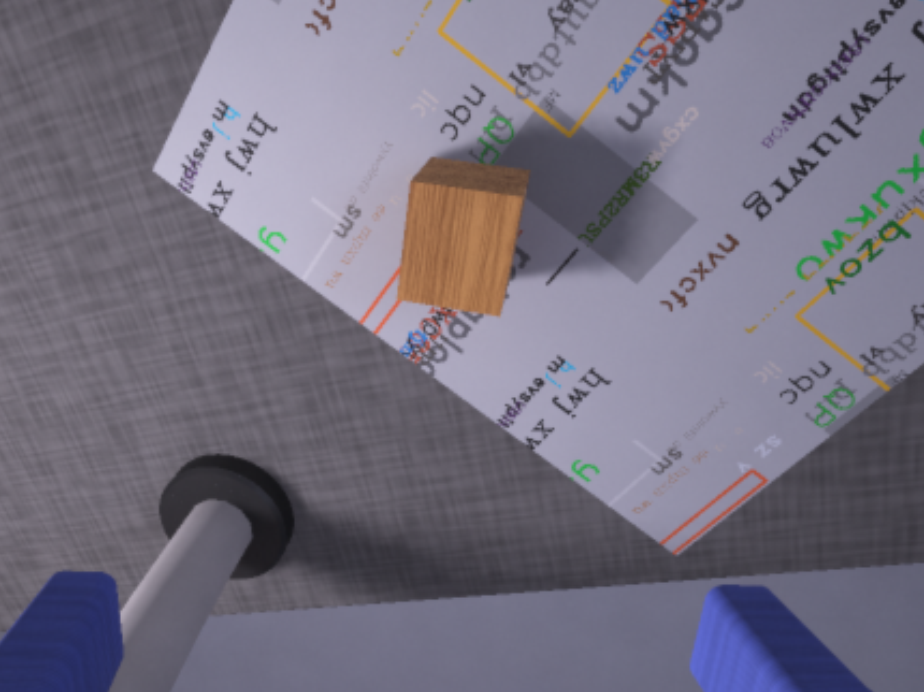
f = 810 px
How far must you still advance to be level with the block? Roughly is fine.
Looks like 0.28 meters.
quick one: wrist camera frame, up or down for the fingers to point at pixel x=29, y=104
Up, in the image.
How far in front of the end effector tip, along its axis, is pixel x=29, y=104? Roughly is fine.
Pixel x=29, y=104 is 0.39 meters ahead.
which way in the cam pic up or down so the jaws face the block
It's up.
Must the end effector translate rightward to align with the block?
Yes.
